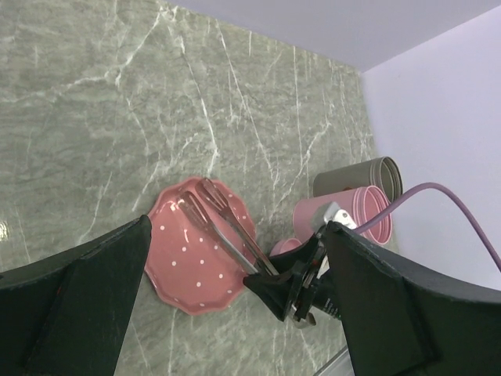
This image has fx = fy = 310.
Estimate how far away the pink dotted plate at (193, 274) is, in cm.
45.1
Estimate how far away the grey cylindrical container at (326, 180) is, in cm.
65.4
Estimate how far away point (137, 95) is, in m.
0.44
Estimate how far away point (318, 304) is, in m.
0.38
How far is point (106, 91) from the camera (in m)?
0.41
